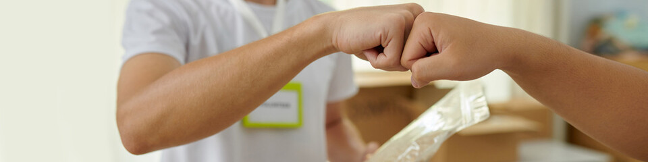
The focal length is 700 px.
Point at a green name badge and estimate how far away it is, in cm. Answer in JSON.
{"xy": [278, 110], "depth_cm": 123.6}
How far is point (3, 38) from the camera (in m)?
1.781
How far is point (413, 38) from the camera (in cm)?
85.9
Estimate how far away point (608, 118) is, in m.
0.901
